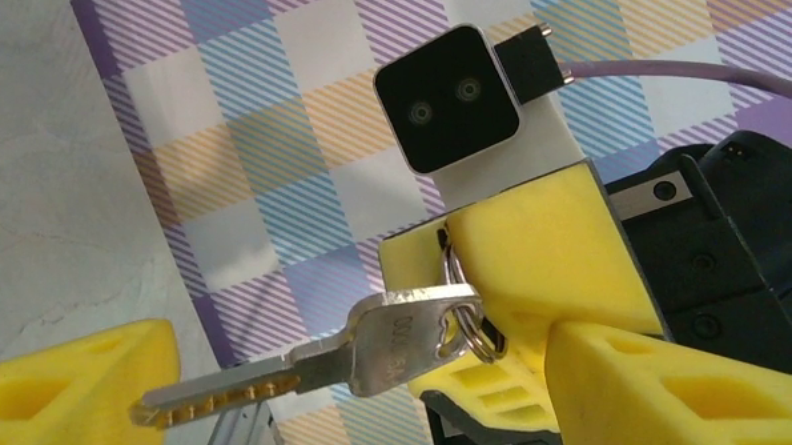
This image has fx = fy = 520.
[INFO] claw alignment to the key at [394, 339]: 0.005 m to the right and 0.010 m up.
